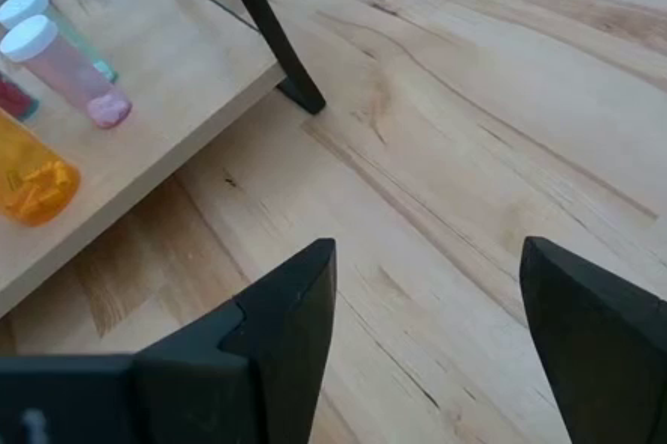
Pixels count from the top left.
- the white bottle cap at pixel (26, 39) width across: 2.6 centimetres
